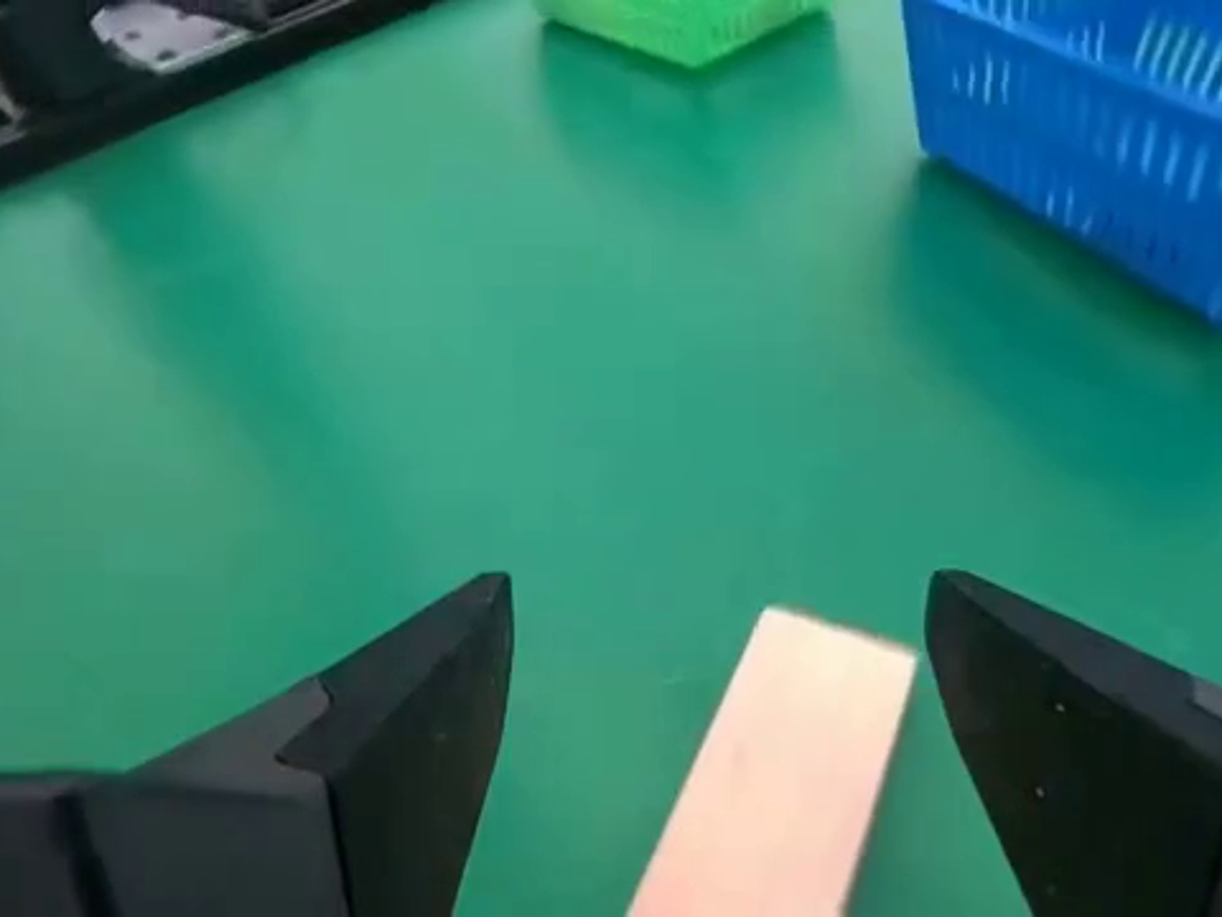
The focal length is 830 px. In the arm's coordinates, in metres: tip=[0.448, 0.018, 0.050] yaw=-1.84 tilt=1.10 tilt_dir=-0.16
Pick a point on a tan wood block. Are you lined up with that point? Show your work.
Tan wood block: pixel (775, 760)
Going straight down, the gripper lands at: (745, 738)
Error right in the picture ≈ 0.005 m
Error up in the picture ≈ -0.004 m
Picture right, in the arm's axes = (cos(yaw), sin(yaw)) = (cos(-1.84), sin(-1.84)) = (-0.266, -0.964)
Picture up, in the arm's axes = (-sin(yaw), cos(yaw)) = (0.964, -0.266)
Move = error right · picture right + error up · picture up = 0.005 · (-0.266, -0.964) + (-0.004) · (0.964, -0.266) = (-0.005, -0.004) m
Target = tip + move = (0.448, 0.018) + (-0.005, -0.004) = (0.443, 0.014) m
Length of the move = √((-0.005)² + (-0.004)²) = 0.006 m
Lined up (within 0.02 m)? 0.006 < 0.02, so yes
